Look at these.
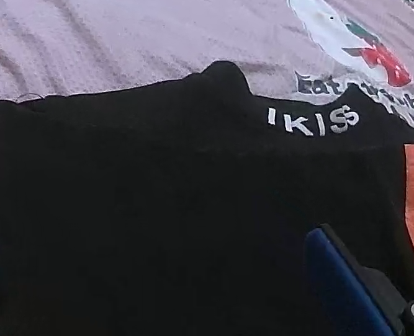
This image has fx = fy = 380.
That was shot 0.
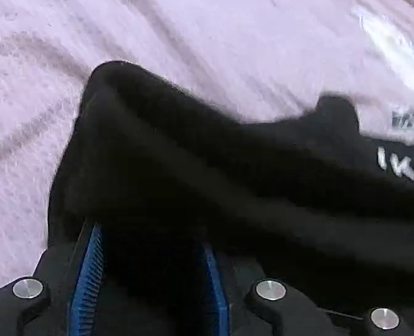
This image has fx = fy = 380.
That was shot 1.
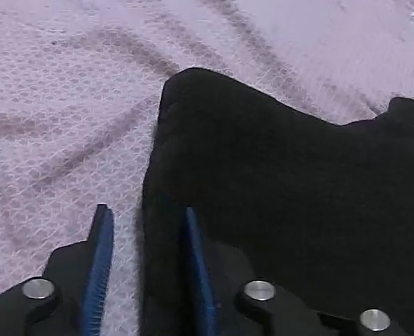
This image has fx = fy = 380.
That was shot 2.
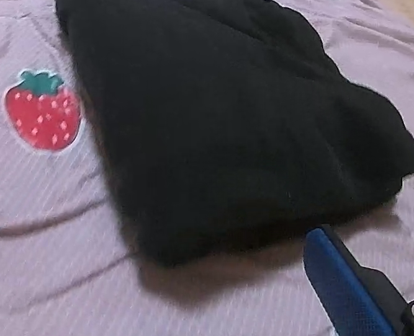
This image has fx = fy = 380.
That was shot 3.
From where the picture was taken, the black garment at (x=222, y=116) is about 7.1 in away.
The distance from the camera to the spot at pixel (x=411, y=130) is 13.7 in.
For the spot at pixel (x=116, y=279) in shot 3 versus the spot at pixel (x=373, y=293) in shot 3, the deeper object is the spot at pixel (x=116, y=279) in shot 3.
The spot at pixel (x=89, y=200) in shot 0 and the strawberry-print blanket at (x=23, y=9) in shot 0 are 6.5 in apart.
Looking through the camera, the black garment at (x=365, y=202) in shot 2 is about 5.9 in away.
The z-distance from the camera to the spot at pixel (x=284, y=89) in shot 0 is 11.4 in.
